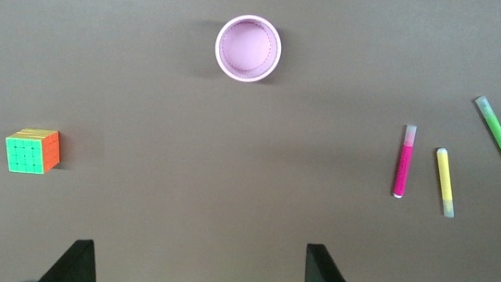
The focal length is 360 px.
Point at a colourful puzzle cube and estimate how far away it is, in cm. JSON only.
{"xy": [33, 148], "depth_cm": 57.7}
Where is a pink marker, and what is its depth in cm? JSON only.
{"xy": [409, 132], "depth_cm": 60.7}
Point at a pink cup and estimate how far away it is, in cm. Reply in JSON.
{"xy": [248, 42], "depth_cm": 57.5}
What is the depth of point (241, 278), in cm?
69.6
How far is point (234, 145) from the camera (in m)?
0.63
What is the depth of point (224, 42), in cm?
57.6
